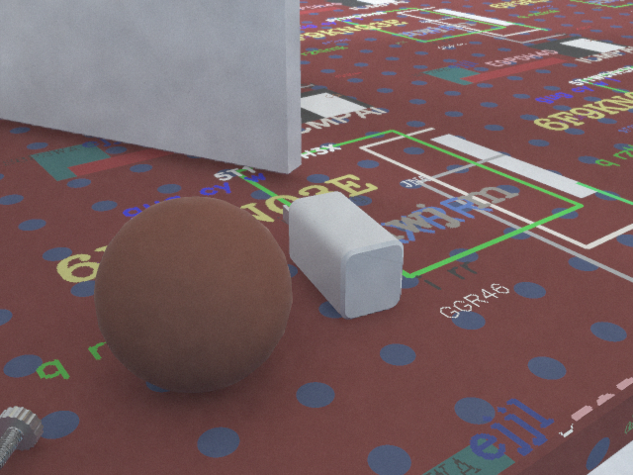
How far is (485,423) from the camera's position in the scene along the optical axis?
0.200 m

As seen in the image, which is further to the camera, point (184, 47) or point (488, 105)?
point (488, 105)

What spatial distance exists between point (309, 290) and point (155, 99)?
6.21 inches

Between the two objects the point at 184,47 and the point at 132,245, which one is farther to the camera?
the point at 184,47

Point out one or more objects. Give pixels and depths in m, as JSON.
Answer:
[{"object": "ball", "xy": [193, 294], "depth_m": 0.180}]

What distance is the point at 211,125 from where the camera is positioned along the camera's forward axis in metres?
0.356

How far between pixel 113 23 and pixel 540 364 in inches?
10.36

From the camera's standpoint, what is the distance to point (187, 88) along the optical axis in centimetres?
35.3

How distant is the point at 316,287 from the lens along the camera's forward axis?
0.259 metres

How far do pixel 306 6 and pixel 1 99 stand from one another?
0.451 metres

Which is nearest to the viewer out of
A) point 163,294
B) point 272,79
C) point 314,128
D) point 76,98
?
point 163,294

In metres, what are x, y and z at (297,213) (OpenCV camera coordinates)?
(-0.007, -0.009, 0.263)

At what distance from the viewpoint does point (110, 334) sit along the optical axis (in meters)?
0.190

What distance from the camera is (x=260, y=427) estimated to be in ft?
0.653

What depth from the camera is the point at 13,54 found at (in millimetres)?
397

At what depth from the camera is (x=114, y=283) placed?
186 mm

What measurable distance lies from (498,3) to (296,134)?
0.557m

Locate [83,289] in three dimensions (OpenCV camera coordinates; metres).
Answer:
(-0.087, 0.019, 0.264)
